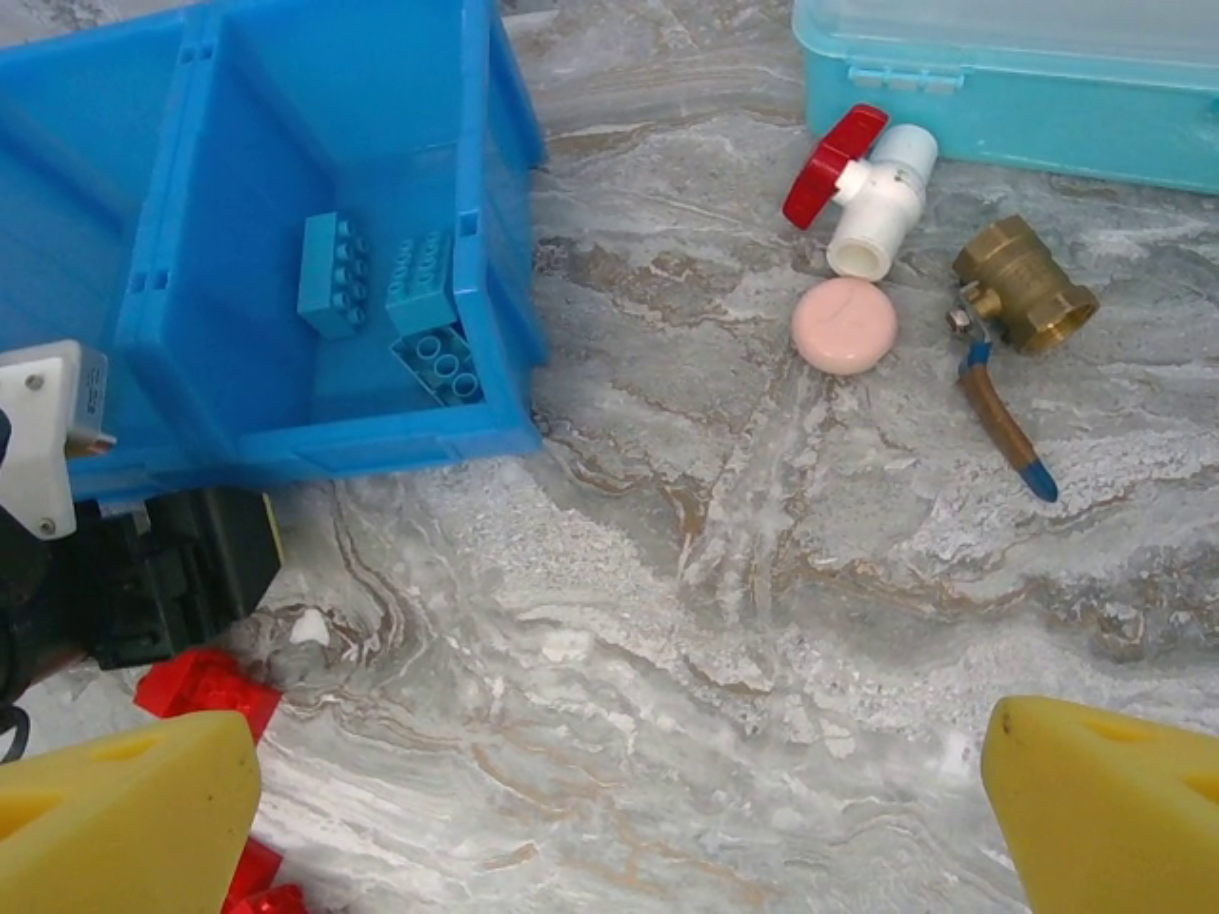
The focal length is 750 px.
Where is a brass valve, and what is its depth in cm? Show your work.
Position in the image: (1018, 290)
Opposite edges: (973, 238), (1065, 337)
Span in the image = sqrt((1065 - 973)^2 + (337 - 238)^2) = 135 px
Physical span: about 6.1 cm
Distance = focal length * physical span / span in the image = 750 * 6.1 / 135 = 33.9 cm
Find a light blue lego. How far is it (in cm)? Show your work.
Position in the image: (332, 294)
Opposite edges: (328, 338), (339, 216)
Span in the image = sqrt((339 - 328)^2 + (338 - 216)^2) = 122 px
Physical span: about 6.9 cm
Distance = focal length * physical span / span in the image = 750 * 6.9 / 122 = 42.4 cm
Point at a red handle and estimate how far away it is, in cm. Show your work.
Position in the image: (858, 132)
Opposite edges: (788, 217), (873, 107)
Span in the image = sqrt((873 - 788)^2 + (217 - 107)^2) = 139 px
Physical span: about 6.5 cm
Distance = focal length * physical span / span in the image = 750 * 6.5 / 139 = 35.1 cm
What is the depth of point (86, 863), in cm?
6.5
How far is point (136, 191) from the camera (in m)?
0.479
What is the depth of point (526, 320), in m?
0.359
